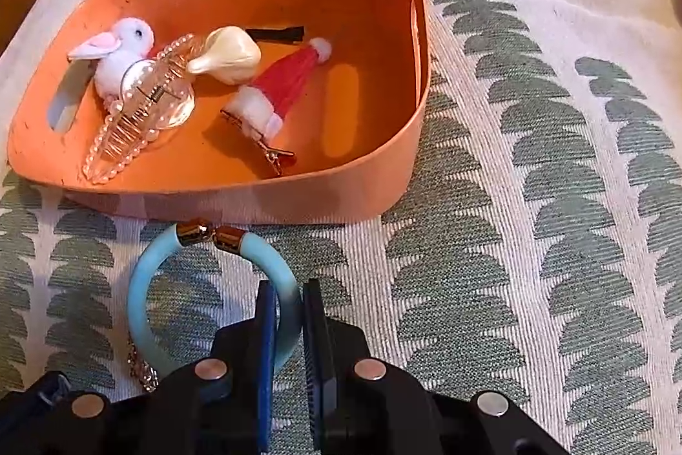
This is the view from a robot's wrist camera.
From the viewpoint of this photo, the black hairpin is 22.6 cm away.
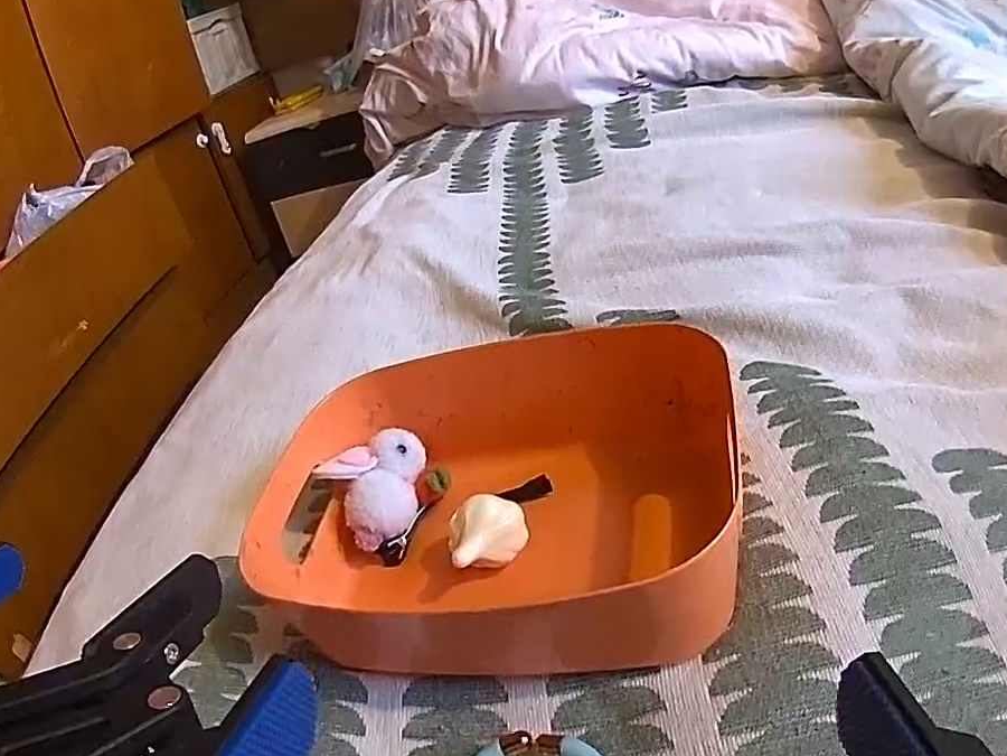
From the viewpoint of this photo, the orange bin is 20.6 cm away.
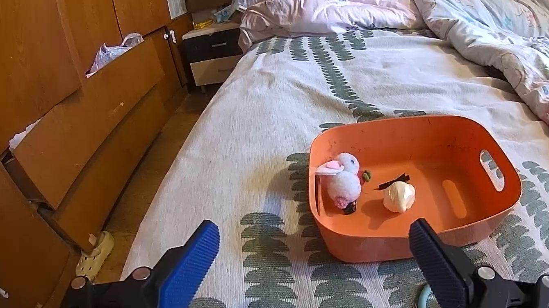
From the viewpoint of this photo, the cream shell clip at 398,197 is 23.7 cm away.
